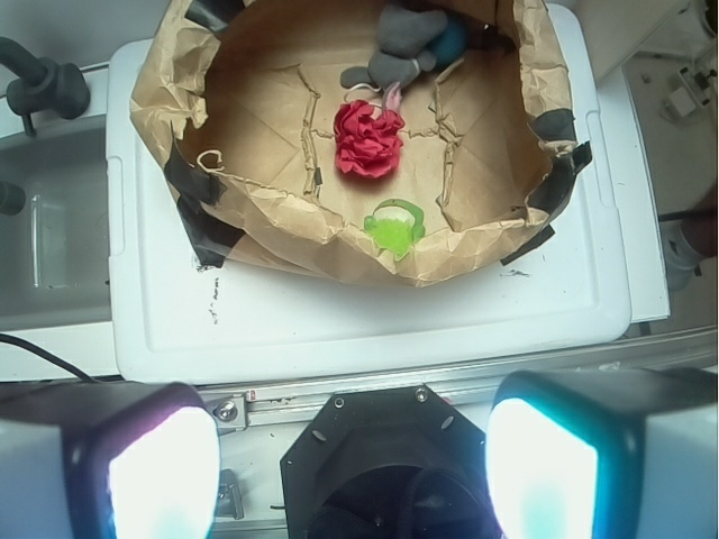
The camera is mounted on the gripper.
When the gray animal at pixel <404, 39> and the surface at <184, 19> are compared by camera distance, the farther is the gray animal at pixel <404, 39>.
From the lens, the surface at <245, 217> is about 196 millimeters away.
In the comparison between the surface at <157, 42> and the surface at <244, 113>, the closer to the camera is the surface at <157, 42>.
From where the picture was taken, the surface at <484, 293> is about 307 millimeters away.
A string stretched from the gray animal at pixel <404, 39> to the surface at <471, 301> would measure 208 millimeters.
